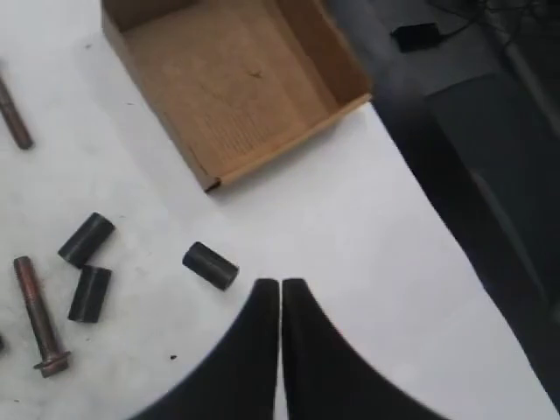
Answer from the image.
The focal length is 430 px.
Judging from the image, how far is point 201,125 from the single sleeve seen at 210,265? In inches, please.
Roughly 4.4 inches.
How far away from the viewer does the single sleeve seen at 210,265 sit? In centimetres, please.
About 29.9 centimetres.
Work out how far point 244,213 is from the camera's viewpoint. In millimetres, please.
It's roughly 334 millimetres from the lens.
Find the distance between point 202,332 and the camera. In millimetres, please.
Estimated at 304 millimetres.
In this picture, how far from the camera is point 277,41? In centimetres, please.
That's 37.7 centimetres.
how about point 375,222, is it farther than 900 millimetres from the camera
no
